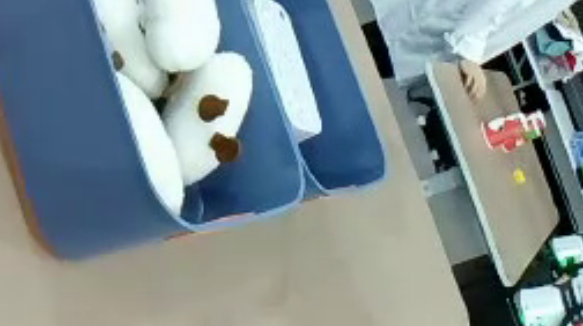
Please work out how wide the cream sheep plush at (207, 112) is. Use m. 0.059
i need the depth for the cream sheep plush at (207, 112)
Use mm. 547
